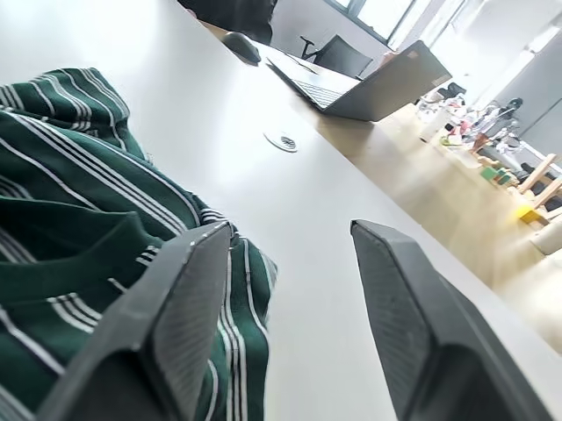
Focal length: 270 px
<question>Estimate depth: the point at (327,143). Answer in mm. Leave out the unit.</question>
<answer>502</answer>
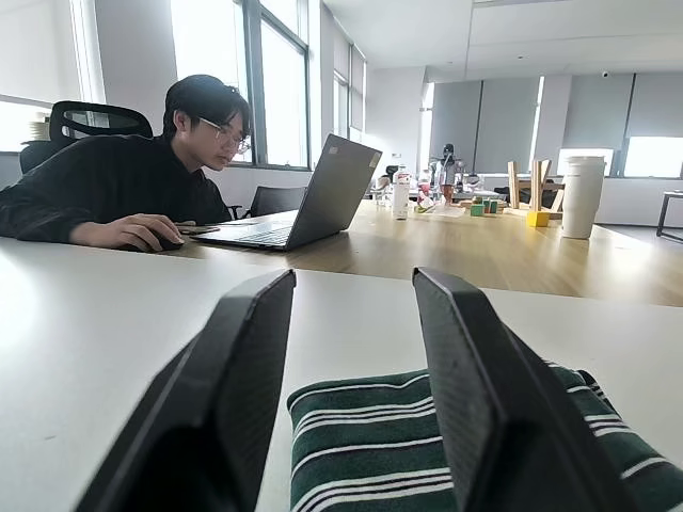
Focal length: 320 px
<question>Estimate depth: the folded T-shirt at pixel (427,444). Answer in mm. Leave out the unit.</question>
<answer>165</answer>
